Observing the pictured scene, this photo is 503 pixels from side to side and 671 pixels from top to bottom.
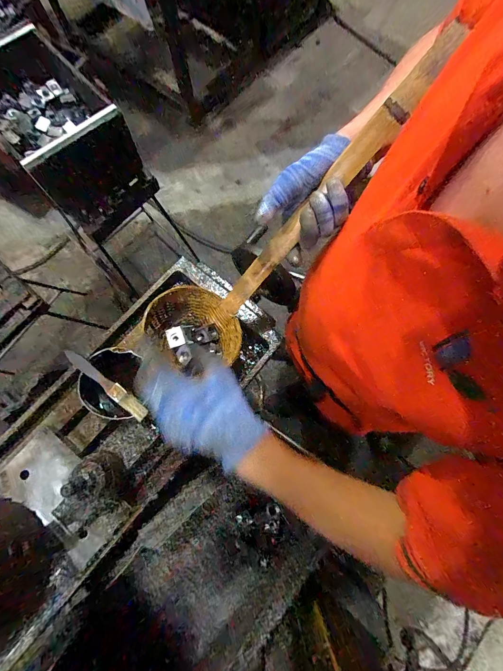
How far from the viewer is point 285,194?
1.019 feet

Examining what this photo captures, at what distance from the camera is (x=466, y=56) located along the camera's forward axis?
0.216 m

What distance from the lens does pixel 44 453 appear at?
42.2cm

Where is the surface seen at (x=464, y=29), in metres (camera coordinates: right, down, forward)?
(0.171, -0.247, 0.230)

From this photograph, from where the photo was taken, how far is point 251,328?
1.623 ft

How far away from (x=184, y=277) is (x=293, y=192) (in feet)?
0.861

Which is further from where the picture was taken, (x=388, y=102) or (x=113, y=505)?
(x=113, y=505)

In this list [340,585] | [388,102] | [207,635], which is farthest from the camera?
[207,635]

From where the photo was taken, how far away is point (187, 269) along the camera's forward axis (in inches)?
20.06

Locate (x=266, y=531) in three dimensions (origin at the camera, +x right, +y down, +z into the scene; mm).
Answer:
(27, 358, 532)

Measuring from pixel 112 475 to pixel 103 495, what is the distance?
0.088 feet

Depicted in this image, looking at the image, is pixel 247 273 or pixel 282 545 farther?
pixel 282 545

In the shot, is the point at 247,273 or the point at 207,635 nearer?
the point at 247,273

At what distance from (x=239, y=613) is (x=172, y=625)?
12.3cm

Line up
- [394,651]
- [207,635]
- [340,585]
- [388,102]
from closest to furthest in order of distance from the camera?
[388,102], [394,651], [340,585], [207,635]

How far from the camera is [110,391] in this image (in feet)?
1.313

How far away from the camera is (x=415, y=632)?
0.402 metres

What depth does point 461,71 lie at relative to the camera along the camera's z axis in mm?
223

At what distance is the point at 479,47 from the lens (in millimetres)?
212

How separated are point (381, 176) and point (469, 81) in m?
0.086

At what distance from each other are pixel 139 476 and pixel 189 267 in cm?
34.4

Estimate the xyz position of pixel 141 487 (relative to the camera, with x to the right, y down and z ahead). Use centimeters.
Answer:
(-16.2, 22.2, 42.5)

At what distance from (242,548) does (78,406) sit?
1.278ft
